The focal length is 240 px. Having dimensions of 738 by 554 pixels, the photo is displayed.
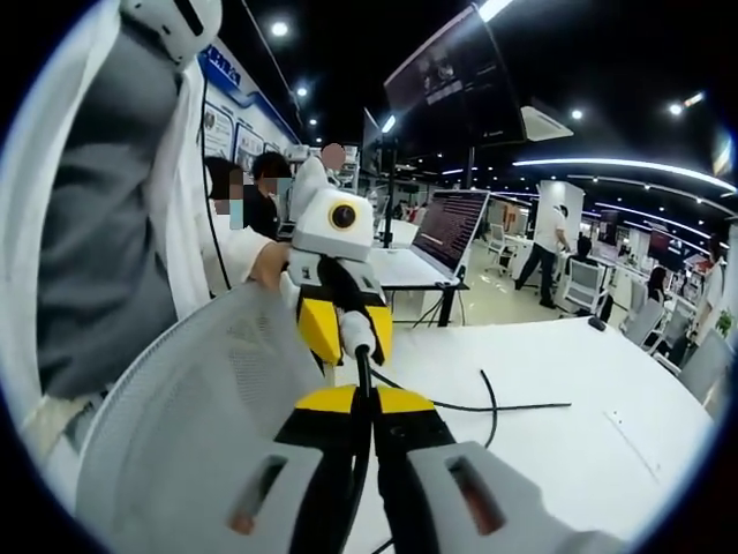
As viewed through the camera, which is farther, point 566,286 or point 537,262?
point 537,262

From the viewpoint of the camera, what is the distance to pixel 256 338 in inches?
10.43

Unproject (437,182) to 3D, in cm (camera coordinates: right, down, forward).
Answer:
(140.8, -198.4, 458.3)

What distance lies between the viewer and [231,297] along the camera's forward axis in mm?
242

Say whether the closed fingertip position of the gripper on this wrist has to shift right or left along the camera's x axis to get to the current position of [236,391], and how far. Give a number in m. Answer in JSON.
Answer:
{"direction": "left", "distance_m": 0.140}

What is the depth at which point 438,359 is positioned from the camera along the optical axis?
1.708 feet

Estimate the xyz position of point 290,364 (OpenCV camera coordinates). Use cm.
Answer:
(-11.2, 12.0, 31.9)

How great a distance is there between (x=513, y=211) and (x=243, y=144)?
5466 millimetres

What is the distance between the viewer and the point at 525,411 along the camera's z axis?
0.348m

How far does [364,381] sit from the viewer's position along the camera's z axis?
0.123m

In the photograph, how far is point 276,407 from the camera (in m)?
0.252

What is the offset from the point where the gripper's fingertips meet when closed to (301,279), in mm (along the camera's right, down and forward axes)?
(-56, -61, 57)

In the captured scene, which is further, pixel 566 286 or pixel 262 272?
pixel 566 286

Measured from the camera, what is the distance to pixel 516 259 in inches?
152.66

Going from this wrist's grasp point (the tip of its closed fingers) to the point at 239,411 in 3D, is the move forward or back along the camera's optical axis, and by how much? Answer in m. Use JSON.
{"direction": "forward", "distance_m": 0.070}

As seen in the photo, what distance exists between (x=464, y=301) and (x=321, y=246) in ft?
9.777

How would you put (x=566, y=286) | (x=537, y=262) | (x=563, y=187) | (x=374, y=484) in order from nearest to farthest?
1. (x=374, y=484)
2. (x=566, y=286)
3. (x=537, y=262)
4. (x=563, y=187)

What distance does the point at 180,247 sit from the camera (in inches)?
7.83

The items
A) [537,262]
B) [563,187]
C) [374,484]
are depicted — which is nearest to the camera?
[374,484]

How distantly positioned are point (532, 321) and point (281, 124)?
15.552ft

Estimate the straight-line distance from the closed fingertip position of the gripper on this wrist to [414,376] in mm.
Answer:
373

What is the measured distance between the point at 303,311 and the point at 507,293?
149.07 inches

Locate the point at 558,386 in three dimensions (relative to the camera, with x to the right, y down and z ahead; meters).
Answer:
(0.446, 0.251, 0.400)

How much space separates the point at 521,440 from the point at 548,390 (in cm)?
18.1

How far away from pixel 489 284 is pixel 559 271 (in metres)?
1.217

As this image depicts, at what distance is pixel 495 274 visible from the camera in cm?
420.8
